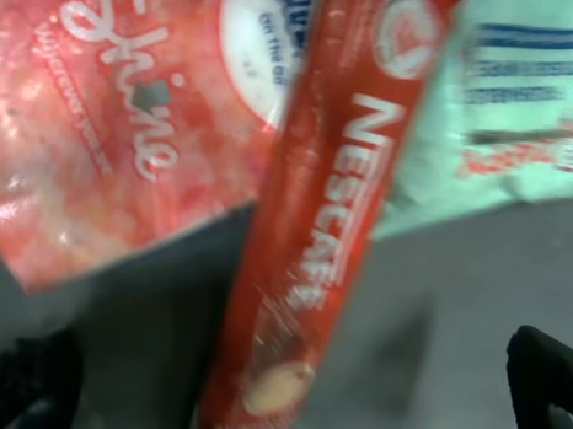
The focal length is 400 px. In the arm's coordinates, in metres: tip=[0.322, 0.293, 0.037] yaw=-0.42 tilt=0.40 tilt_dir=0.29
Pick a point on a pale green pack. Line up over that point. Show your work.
Pale green pack: at (563, 76)
Going straight down, the gripper lands at: (299, 350)
Offset right in the image ≈ 0.067 m
Offset up in the image ≈ 0.066 m
Image right, in the arm's axes = (cos(yaw), sin(yaw)) = (cos(-0.42), sin(-0.42)) = (0.913, -0.408)
Image up, in the arm's axes = (-sin(yaw), cos(yaw)) = (0.408, 0.913)
Move = offset right × image right + offset up × image up = 0.067 × (0.913, -0.408) + 0.066 × (0.408, 0.913) = (0.088, 0.033) m
New position = tip + move = (0.322, 0.293) + (0.088, 0.033) = (0.410, 0.326) m
Length of the move = √(0.088² + 0.033²) = 0.094 m
Lined up before the move (within 0.02 m)? 0.094 ≥ 0.02, so no
